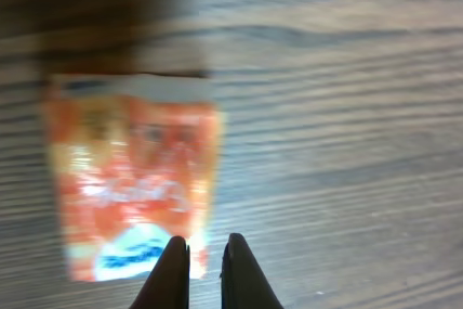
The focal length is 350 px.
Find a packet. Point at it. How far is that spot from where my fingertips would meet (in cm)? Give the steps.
Where the fingertips would meet: pixel (196, 253), depth ≈ 9.5 cm
Packet: pixel (135, 123), depth ≈ 12.1 cm
Ahead = object depth - fingertip depth = 12.1 - 9.5 = 2.6 cm
Right of the fingertips ≈ -2.1 cm
Down from the fingertips ≈ -3.6 cm
Distance = √(ahead² + right² + down²) = √(2.6² + (-2.1)² + (-3.6)²) = 4.9 cm
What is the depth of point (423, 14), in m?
0.122
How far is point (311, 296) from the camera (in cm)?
20.0
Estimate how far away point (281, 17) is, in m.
0.116
